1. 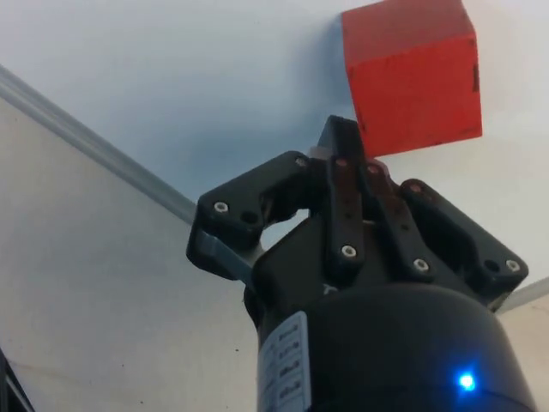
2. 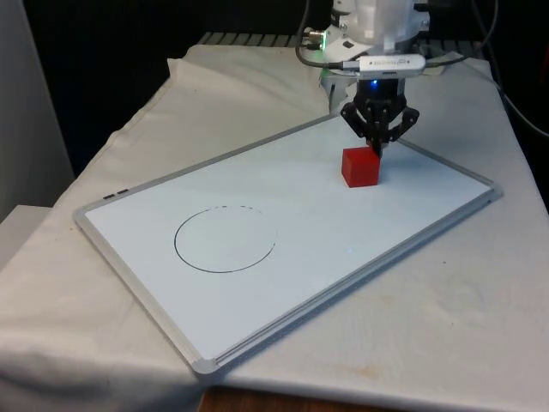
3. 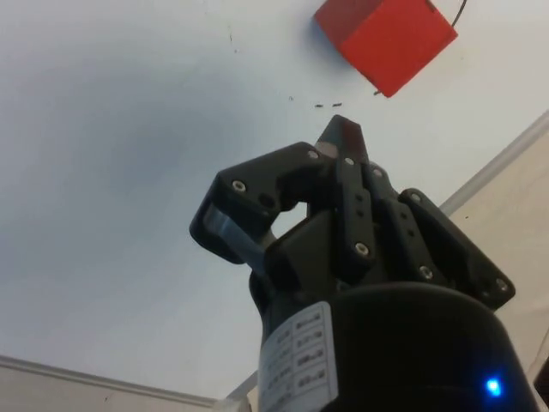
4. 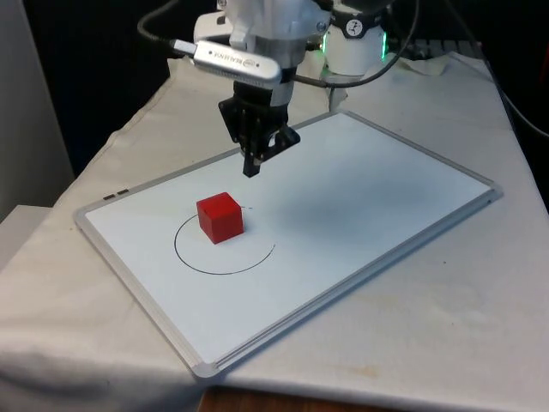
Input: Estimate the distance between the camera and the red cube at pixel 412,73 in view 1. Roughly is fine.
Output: 0.19m
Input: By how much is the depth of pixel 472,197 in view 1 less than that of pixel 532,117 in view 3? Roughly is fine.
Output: 0.08m
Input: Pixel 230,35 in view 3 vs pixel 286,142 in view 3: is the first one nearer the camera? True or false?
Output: True
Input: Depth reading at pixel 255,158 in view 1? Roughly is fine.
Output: 0.31m
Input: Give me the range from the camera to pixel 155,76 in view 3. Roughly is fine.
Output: 0.33m
